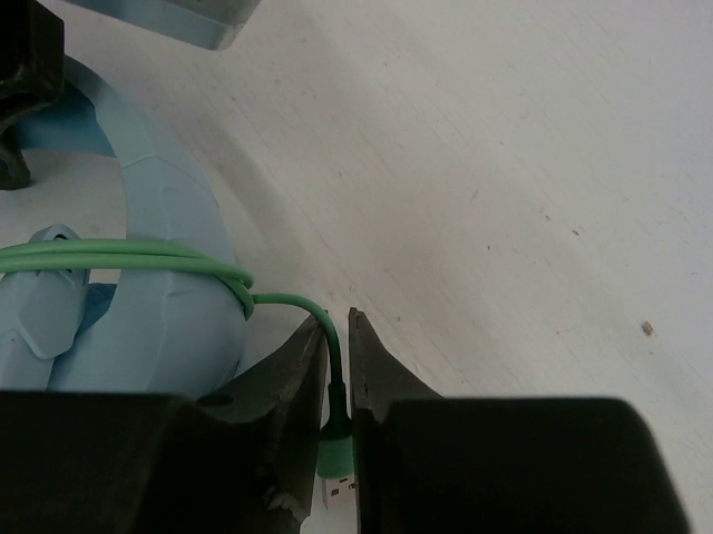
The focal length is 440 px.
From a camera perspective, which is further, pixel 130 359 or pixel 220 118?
pixel 220 118

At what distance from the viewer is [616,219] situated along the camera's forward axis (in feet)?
0.704

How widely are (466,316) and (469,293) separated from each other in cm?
1.1

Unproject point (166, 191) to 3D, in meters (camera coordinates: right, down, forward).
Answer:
(-0.047, -0.020, 0.108)

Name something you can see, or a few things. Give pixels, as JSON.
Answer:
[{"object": "plug", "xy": [338, 473]}]

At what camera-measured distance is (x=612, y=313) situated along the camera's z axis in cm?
20.4

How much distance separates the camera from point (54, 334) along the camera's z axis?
3.57 inches

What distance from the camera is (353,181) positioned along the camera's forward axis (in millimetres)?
205

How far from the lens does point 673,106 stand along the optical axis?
23.2cm

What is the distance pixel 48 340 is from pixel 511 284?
17.7cm

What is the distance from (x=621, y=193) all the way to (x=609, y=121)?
0.040 metres

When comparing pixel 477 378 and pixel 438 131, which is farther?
pixel 438 131

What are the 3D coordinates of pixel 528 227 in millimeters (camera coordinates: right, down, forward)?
(82, -22, 209)

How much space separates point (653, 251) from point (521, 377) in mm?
94

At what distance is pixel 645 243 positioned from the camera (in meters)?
0.213

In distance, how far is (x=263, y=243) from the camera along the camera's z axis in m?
0.195

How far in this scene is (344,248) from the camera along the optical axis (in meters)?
0.198

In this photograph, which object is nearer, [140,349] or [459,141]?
[140,349]
